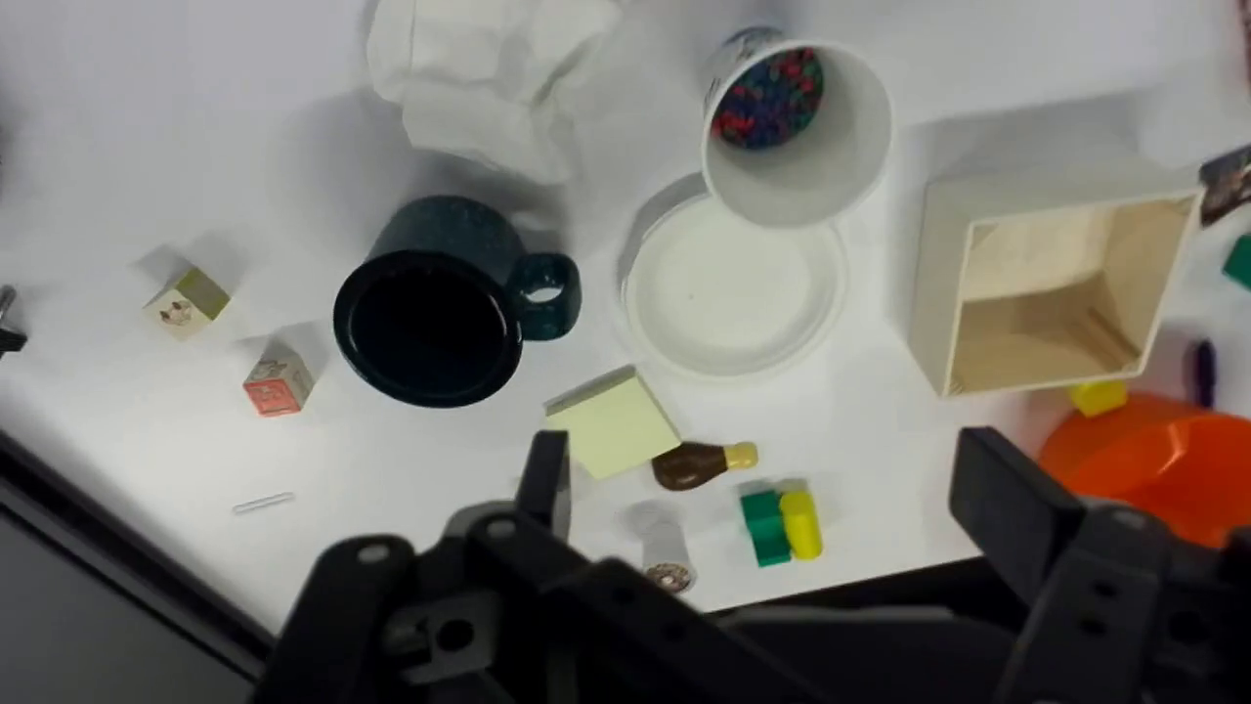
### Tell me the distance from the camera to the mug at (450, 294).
437 mm

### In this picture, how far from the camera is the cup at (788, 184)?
377 mm

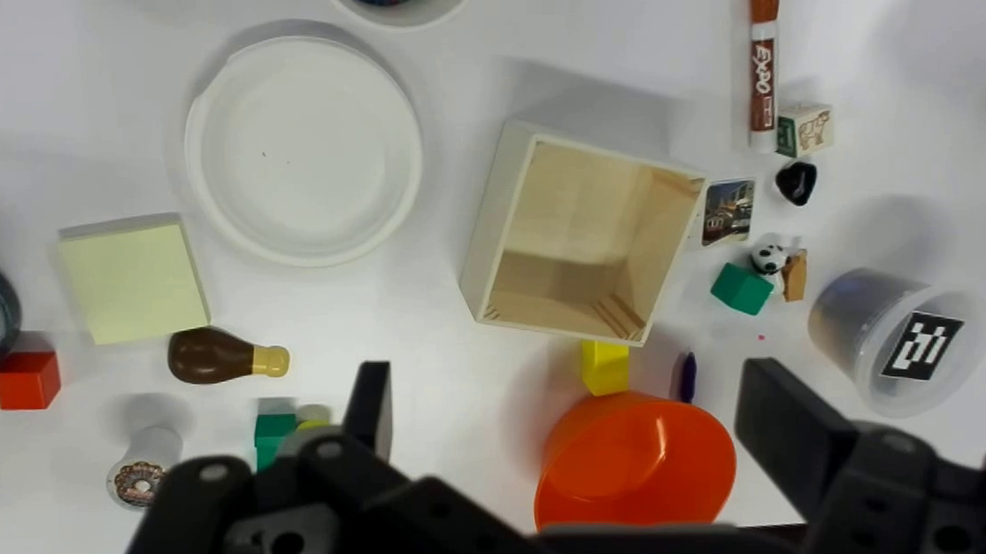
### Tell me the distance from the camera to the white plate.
426 mm

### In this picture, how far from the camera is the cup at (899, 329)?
517 mm

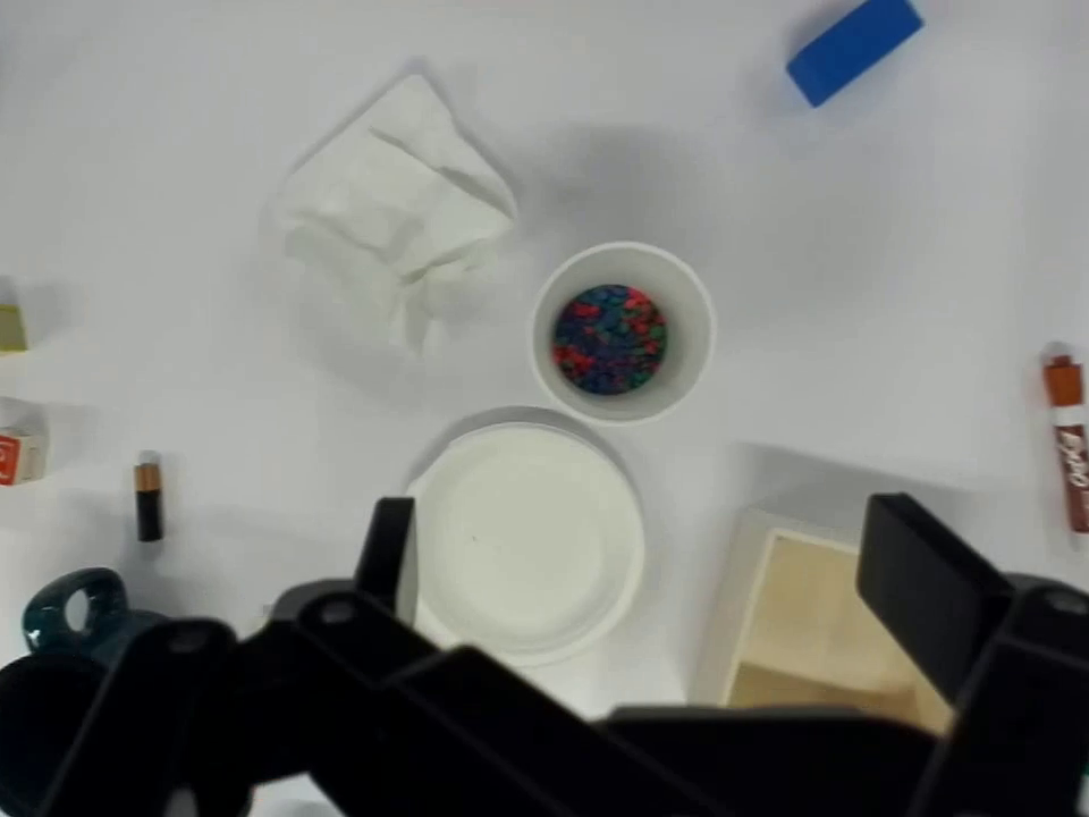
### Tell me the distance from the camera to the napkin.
504 mm

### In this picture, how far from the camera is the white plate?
514 mm

